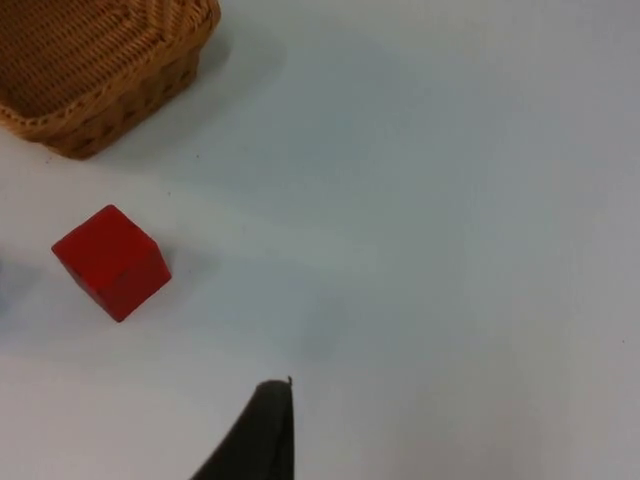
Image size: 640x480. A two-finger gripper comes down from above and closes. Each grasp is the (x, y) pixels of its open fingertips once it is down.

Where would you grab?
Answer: [[52, 277], [180, 263]]

